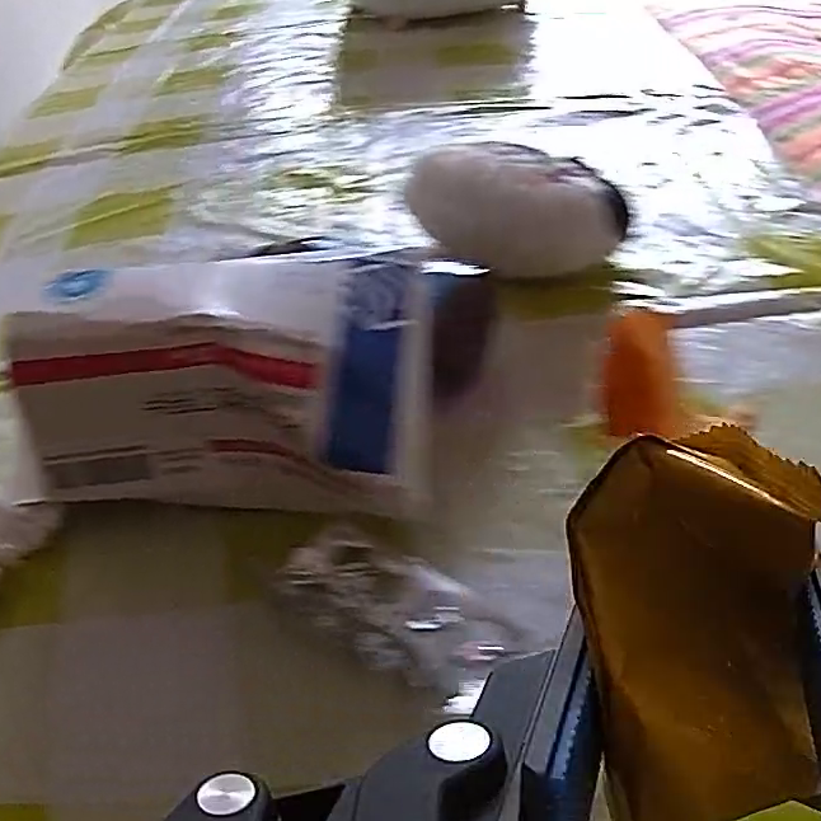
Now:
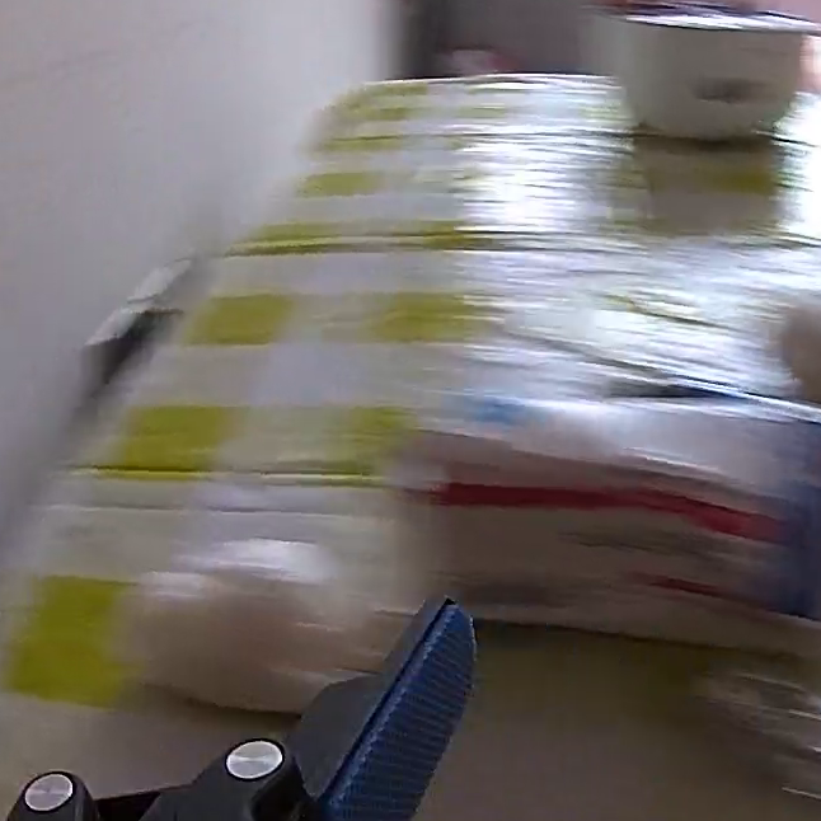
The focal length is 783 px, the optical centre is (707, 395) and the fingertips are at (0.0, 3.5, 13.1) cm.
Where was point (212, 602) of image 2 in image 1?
out of view
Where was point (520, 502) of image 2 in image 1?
[89, 372]
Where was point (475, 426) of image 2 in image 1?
[56, 301]
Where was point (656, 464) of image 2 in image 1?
[210, 317]
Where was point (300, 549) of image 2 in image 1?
out of view
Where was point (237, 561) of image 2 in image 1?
out of view
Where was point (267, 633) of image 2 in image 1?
out of view
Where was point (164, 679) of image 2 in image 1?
out of view
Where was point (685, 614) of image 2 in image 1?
[265, 478]
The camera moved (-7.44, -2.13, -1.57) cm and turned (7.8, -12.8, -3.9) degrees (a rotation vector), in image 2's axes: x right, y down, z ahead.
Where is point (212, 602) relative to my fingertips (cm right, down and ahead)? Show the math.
In image 1: out of view, so can't triangulate
Depth by eye ≈ 18.9 cm
Right of the camera ≈ -14.4 cm
Down from the camera ≈ 6.0 cm
From the fingertips = (right, down, depth) - fingertips = (-14.4, 6.0, 18.9) - (0.0, 3.5, 13.1) = (-14.4, 2.5, 5.8) cm
Between the fingers? no
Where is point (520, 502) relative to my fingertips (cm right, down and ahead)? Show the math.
In image 1: (89, 372)
Lens distortion: too large to triangulate
Depth by eye ≈ 21.3 cm
Right of the camera = (x - centre x) * depth / focal length = (520 - 707) * 21.3 / 783 = -5.1 cm
Down from the camera = (y - centre y) * depth / focal length = (502 - 395) * 21.3 / 783 = 2.9 cm
From the fingertips = (right, down, depth) - fingertips = (-5.1, 2.9, 21.3) - (0.0, 3.5, 13.1) = (-5.1, -0.6, 8.2) cm
Between the fingers? no
